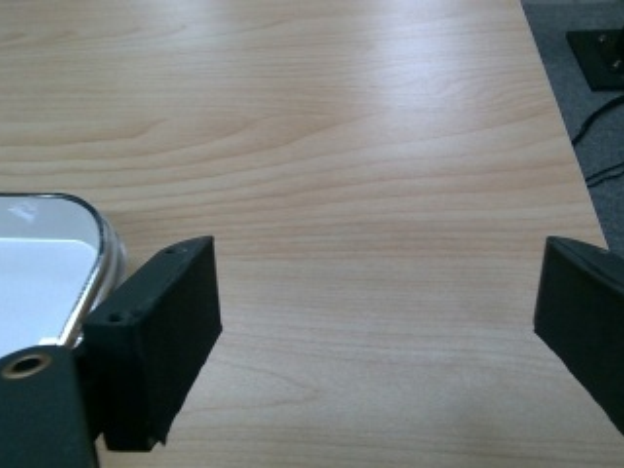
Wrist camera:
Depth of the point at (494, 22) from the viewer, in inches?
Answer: 9.6 inches
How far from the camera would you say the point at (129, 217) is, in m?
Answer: 0.190 meters
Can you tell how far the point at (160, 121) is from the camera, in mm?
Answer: 227 millimeters
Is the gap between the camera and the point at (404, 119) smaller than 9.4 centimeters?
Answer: no
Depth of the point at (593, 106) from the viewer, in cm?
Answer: 113.9 centimeters
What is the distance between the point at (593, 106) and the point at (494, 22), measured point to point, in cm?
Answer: 115.5 centimeters
